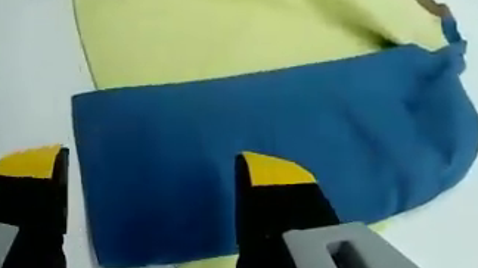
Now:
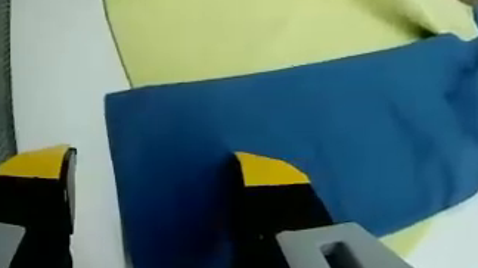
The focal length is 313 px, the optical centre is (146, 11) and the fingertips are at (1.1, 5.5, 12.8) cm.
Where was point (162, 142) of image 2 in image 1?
[125, 141]
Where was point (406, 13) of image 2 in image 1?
[368, 25]
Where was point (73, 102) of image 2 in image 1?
[43, 101]
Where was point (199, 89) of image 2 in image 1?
[161, 92]
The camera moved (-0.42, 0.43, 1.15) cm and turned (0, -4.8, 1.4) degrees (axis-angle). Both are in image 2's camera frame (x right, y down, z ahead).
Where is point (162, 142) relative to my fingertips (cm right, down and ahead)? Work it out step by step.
In image 1: (125, 141)
Lens distortion: small
With the camera's turn undone = (125, 141) rotated by (0, 4.8, -1.4) degrees = (154, 141)
Shift in x = 154 - 162 = -8 px, too small to triangulate
Estimated depth ≈ 12.5 cm
Right of the camera ≈ 0.7 cm
Down from the camera ≈ 5.6 cm
From the fingertips = (right, down, depth) - fingertips = (0.7, 5.6, 12.5) - (1.1, 5.5, 12.8) = (-0.4, 0.1, -0.3) cm
Would closing now pinch that exact spot? yes
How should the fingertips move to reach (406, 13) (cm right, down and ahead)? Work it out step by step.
In image 1: (368, 25)
Lens distortion: too large to triangulate
Estimated depth ≈ 17.5 cm
Right of the camera ≈ 19.6 cm
Down from the camera ≈ 0.2 cm
From the fingertips = (right, down, depth) - fingertips = (19.6, 0.2, 17.5) - (1.1, 5.5, 12.8) = (18.5, -5.3, 4.7) cm
Would closing now pinch that exact spot? no
